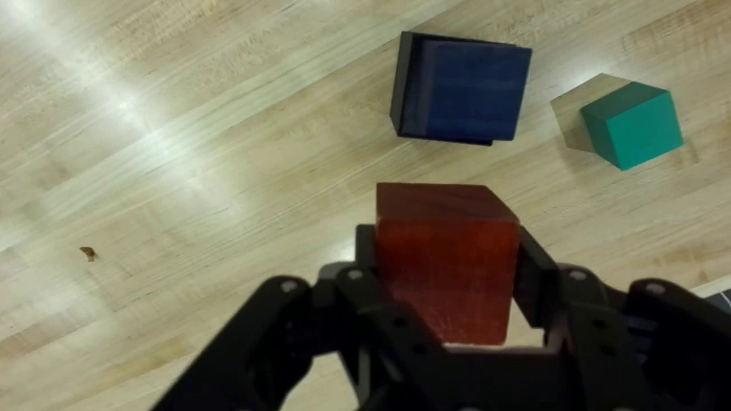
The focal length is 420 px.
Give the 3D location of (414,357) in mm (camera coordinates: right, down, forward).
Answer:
(10, 30, 84)

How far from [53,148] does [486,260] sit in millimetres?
383

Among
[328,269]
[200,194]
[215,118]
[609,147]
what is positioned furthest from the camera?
[200,194]

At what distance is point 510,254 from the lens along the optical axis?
146mm

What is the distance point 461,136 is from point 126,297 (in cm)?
37.2

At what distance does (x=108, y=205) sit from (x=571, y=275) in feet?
1.287

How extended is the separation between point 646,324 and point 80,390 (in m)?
0.565

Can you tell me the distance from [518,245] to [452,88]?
11.0 centimetres

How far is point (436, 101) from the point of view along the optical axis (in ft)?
0.749

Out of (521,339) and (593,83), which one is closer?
(593,83)

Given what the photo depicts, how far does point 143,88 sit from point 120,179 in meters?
0.087

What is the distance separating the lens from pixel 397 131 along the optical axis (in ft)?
0.933

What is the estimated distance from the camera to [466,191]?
179mm

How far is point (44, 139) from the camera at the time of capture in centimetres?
35.7

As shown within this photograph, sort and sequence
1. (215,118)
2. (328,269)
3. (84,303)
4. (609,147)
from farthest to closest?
(84,303)
(215,118)
(609,147)
(328,269)

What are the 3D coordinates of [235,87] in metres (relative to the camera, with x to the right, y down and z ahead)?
(-0.106, -0.096, 0.340)

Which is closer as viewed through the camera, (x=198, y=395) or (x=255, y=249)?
(x=198, y=395)

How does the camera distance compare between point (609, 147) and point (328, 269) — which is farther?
point (609, 147)

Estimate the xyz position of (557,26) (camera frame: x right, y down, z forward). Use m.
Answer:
(0.146, -0.138, 0.321)

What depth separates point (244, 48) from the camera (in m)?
0.328

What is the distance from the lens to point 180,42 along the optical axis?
32.6cm

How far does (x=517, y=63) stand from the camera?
0.720 ft

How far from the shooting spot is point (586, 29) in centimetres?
32.2
